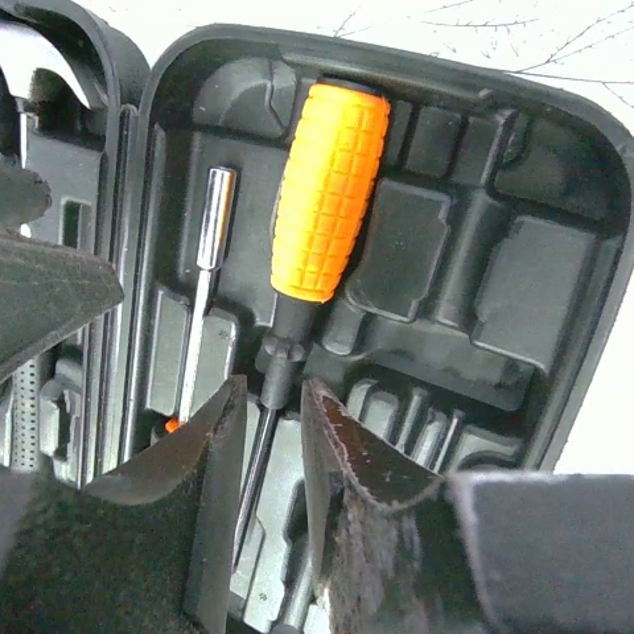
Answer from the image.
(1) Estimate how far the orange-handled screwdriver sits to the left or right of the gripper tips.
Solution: right by 1.9cm
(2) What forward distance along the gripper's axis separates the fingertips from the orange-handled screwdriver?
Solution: 5.1cm
